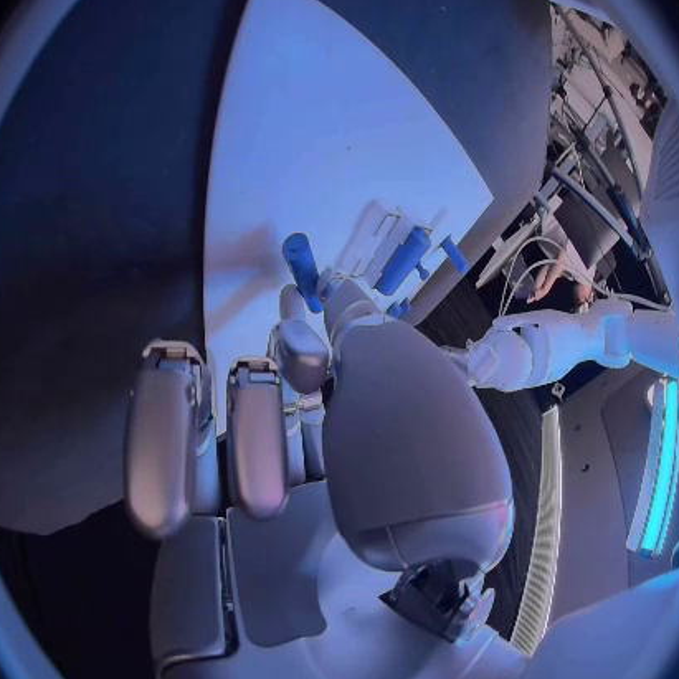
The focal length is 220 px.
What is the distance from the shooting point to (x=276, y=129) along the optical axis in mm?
76

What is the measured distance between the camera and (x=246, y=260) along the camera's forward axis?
0.121 m

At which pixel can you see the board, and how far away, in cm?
[311, 136], 8.8 cm

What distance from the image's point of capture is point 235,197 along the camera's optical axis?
88 millimetres

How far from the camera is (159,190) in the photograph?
0.064m

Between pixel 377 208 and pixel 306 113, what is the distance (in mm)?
86

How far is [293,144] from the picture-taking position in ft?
0.282

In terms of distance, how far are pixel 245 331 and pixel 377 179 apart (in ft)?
0.445

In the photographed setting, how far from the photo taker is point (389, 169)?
133 millimetres

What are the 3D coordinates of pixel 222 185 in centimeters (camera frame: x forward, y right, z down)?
(8.0, -5.1, -5.4)

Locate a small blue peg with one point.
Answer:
[301, 263]

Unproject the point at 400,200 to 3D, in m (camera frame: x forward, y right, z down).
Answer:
(0.167, 0.051, -0.093)

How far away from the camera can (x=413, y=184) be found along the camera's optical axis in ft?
0.525

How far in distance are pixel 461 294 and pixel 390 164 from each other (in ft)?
7.482

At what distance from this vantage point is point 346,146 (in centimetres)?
10.3

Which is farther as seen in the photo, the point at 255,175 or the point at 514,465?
the point at 514,465

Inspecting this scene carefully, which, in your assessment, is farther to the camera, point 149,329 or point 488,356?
point 488,356

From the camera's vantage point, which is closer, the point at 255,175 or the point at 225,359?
the point at 255,175

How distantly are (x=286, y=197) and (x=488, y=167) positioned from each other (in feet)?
0.827
